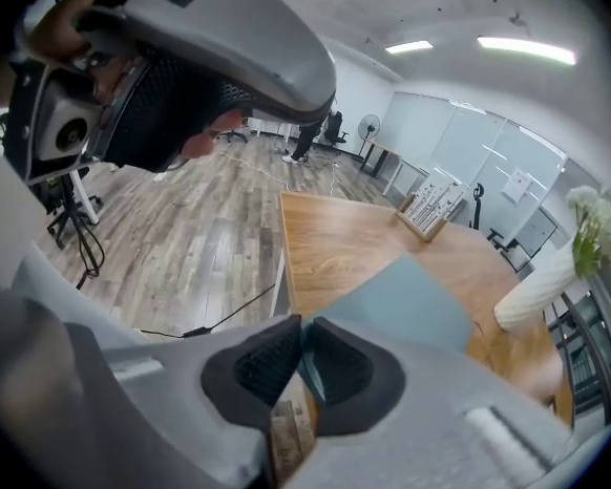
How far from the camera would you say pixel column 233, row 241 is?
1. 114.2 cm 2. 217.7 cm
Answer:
1
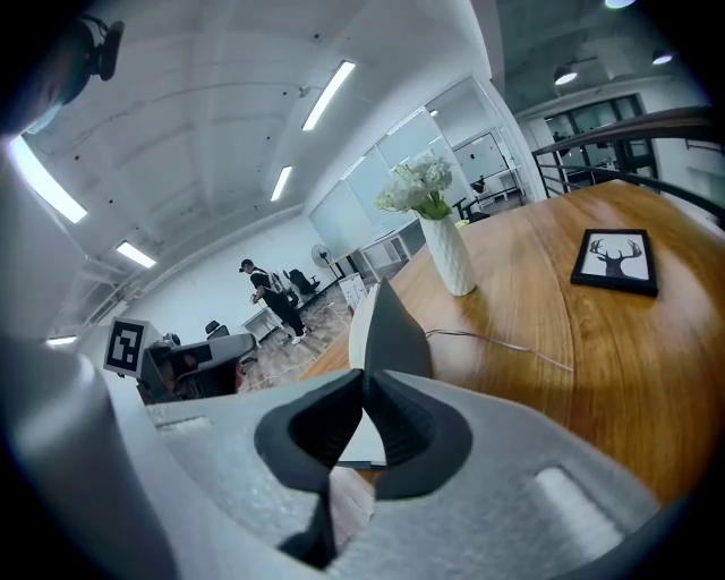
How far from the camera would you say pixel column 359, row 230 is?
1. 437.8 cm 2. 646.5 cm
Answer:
1
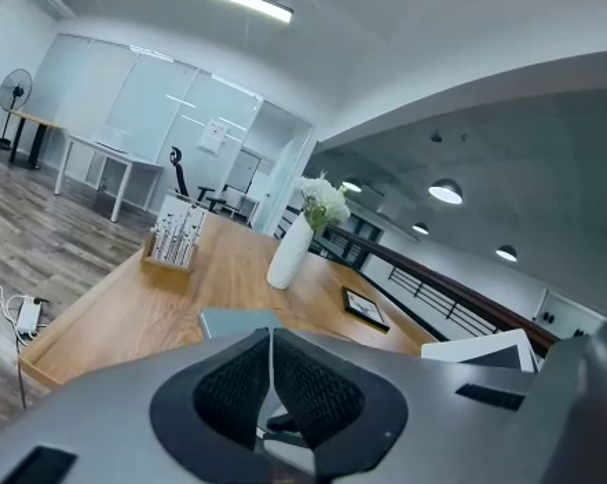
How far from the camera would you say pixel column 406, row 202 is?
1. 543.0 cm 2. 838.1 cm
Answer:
1
